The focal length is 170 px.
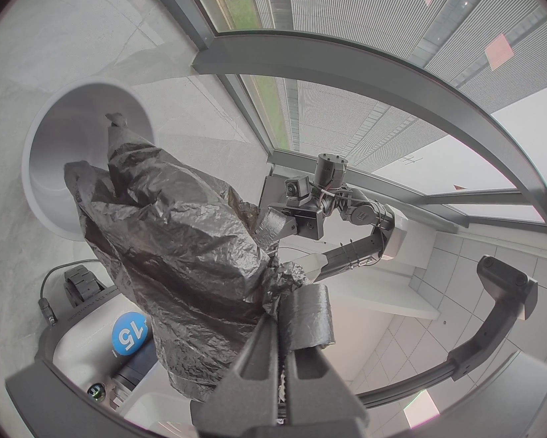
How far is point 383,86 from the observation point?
1.213ft

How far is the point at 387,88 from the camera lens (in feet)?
1.209

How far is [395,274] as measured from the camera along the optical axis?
2456mm

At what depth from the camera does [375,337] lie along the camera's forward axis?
2.613 m

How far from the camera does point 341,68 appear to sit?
384mm

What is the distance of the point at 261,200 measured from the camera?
7.100ft
